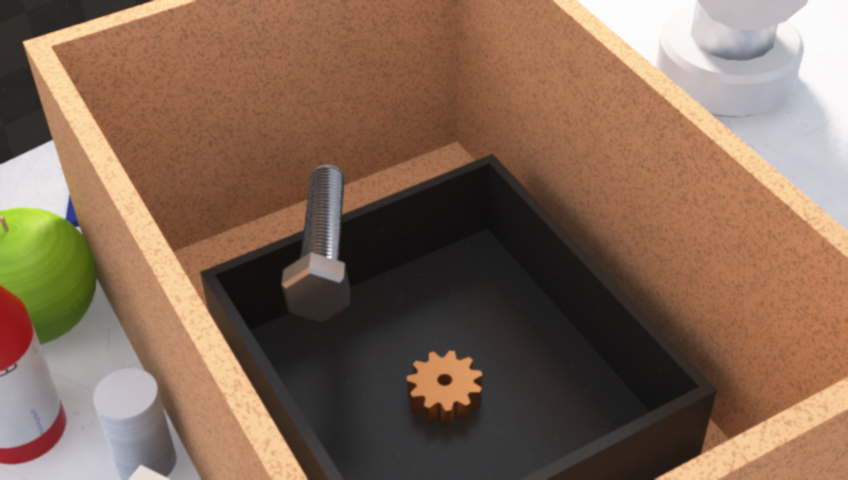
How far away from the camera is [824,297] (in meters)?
0.521

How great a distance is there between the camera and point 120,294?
2.116 feet

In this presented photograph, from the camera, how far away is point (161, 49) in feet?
2.117

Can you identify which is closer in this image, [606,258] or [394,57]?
[606,258]

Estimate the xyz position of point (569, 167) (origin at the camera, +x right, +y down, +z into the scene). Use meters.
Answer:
(0.082, -0.041, 0.683)

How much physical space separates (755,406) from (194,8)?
0.353 m

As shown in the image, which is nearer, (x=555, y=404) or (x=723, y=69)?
(x=555, y=404)

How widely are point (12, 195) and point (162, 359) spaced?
25.8 cm

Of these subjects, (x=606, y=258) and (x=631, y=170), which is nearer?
(x=631, y=170)

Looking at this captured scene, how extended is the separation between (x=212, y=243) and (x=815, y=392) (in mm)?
369

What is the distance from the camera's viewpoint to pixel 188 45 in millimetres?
652

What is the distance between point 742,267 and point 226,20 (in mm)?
300

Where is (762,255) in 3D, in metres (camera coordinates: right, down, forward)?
(0.153, 0.007, 0.550)

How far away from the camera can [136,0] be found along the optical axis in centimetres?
111.7

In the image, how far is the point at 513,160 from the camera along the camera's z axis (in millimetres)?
744

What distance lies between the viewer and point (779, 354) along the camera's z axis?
567mm

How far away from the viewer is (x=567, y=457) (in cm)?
56.3

